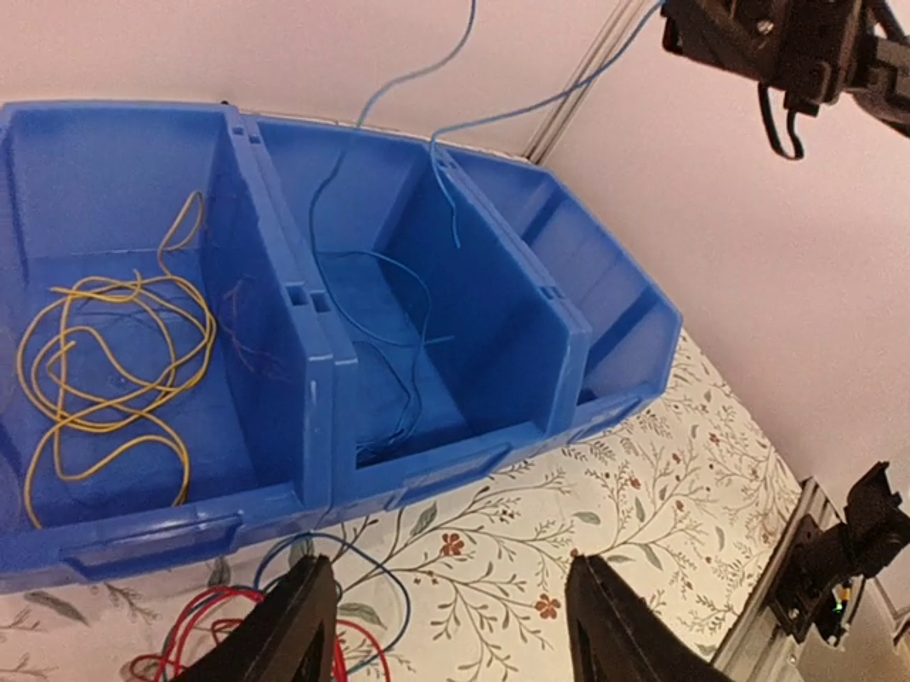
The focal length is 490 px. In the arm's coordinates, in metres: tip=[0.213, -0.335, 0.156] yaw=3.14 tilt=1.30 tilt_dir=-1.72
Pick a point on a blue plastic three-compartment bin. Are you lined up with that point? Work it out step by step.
Blue plastic three-compartment bin: at (550, 334)
Spot straight below the gripper: (299, 656)
Error right in the picture ≈ 0.089 m
Error up in the picture ≈ 0.167 m
Picture right, in the arm's axes = (cos(yaw), sin(yaw)) = (cos(3.14), sin(3.14)) = (-1.000, 0.002)
Picture up, in the arm's axes = (-sin(yaw), cos(yaw)) = (-0.002, -1.000)
Move = error right × picture right + error up × picture up = 0.089 × (-1.000, 0.002) + 0.167 × (-0.002, -1.000) = (-0.089, -0.167) m
New position = tip + move = (0.213, -0.335) + (-0.089, -0.167) = (0.124, -0.502) m
Length of the move = √((-0.089)² + (-0.167)²) = 0.189 m
Lined up (within 0.02 m)? 0.189 ≥ 0.02, so no
